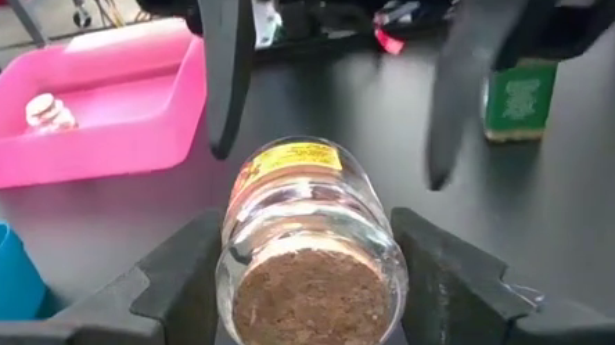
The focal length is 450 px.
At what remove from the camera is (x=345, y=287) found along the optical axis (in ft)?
0.270

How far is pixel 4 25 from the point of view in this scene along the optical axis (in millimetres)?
2929

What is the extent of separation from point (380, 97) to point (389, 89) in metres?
0.015

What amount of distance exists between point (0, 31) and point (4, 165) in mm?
3257

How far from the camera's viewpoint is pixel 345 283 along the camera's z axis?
82mm

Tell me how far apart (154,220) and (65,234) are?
8.6cm

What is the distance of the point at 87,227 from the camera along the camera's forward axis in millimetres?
385

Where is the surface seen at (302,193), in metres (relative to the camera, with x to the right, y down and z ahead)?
(-0.001, 0.004, 0.093)

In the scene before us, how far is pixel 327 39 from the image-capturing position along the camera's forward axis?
1.705ft

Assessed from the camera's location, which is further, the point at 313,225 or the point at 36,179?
the point at 36,179

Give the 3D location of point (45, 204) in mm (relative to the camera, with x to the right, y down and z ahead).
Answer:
(-257, 32, 418)

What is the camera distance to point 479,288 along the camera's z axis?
0.232 ft

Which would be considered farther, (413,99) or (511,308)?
(413,99)

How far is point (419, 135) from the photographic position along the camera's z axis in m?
0.395

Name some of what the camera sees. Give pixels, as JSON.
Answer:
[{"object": "clear spice jar", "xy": [309, 241]}]

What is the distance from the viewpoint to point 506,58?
169 mm

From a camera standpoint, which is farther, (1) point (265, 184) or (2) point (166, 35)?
(2) point (166, 35)

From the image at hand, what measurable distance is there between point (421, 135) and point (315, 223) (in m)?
0.327
